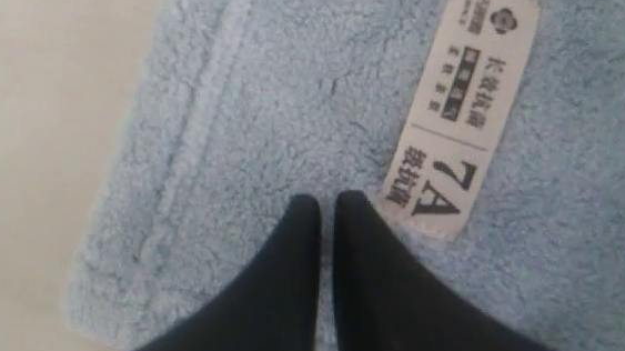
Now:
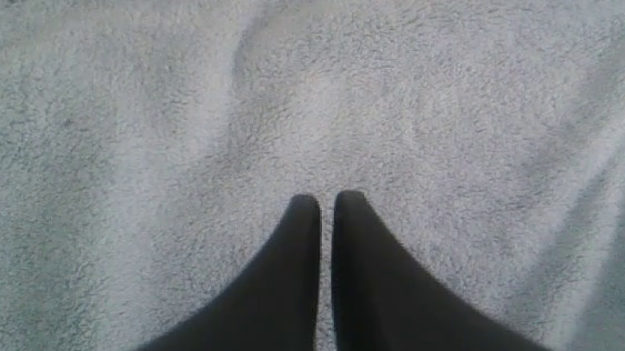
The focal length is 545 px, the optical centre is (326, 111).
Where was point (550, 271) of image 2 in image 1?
out of view
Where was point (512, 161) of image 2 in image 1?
out of view
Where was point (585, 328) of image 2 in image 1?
out of view
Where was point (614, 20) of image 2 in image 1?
out of view
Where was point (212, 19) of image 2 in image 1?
out of view
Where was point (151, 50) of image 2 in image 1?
out of view
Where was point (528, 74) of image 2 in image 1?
out of view
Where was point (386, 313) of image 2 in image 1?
on the gripper
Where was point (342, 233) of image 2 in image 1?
on the gripper
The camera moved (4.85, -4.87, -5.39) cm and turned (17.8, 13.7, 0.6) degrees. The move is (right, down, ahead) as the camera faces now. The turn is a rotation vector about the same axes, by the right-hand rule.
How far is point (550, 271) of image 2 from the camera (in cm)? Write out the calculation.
Same point in image 1: out of view, so can't triangulate
Estimated depth ≈ 19.2 cm
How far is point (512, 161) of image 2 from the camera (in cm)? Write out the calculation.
Same point in image 1: out of view, so can't triangulate
Estimated depth ≈ 20.7 cm
